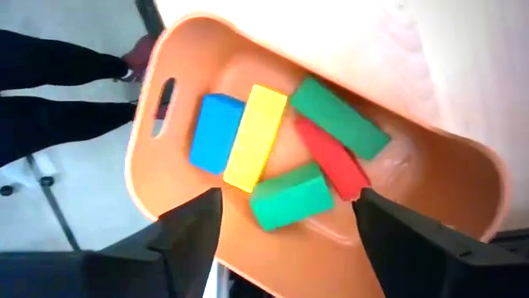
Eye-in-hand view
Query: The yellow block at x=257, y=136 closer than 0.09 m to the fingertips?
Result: No
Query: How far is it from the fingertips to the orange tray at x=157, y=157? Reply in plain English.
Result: Distance is 0.136 m.
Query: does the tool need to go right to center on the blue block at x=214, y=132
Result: No
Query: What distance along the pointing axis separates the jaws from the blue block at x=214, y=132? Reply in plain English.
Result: Around 0.111 m forward.
